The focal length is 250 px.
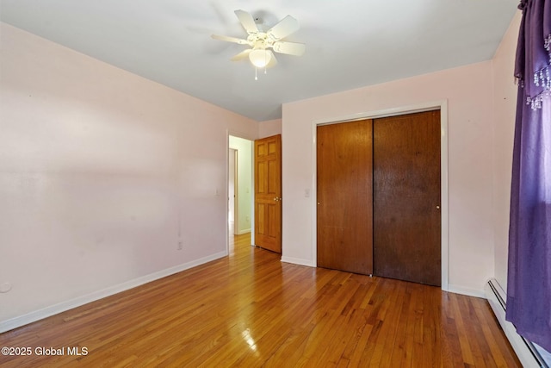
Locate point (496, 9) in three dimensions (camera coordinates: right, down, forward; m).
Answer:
(1.59, -1.26, 1.77)

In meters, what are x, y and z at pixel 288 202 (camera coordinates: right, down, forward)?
(0.20, 0.27, 3.74)

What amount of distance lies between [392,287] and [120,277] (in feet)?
9.93

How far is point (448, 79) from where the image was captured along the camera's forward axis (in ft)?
8.82

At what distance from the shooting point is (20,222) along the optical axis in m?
2.03

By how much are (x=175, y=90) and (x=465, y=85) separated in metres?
3.43

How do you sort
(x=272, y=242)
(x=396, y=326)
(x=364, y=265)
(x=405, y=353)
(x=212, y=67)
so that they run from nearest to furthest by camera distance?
1. (x=405, y=353)
2. (x=396, y=326)
3. (x=212, y=67)
4. (x=364, y=265)
5. (x=272, y=242)

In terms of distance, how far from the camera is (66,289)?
229 cm

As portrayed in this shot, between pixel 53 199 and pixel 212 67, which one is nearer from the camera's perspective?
pixel 53 199

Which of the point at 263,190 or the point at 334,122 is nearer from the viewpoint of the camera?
the point at 334,122

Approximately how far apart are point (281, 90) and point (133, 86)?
177cm

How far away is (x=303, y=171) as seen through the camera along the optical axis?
3609 millimetres

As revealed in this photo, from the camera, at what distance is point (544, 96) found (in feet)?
3.84

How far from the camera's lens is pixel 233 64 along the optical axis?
256cm

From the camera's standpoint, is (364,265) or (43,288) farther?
(364,265)

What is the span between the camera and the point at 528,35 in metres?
1.30

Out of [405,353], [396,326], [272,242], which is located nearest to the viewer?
[405,353]

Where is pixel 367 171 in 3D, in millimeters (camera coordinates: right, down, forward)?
(1184, -167, 3180)

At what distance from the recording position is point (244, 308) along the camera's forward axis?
2324 mm

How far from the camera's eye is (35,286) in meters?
2.11

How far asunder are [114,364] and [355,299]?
2.07 m

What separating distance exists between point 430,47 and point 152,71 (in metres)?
2.85

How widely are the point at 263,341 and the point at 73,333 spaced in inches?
59.2
